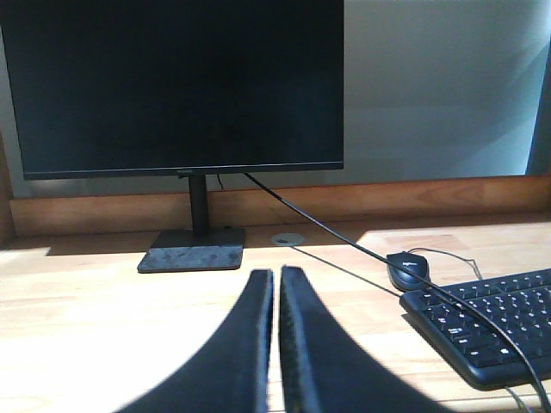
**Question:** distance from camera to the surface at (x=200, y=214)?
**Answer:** 81.8 cm

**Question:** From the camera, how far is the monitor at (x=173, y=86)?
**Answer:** 67.6 cm

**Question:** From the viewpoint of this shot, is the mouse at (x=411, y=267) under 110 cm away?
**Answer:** yes

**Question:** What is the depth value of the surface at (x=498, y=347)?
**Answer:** 46.2 cm

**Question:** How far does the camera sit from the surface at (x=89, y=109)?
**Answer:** 67.9 cm

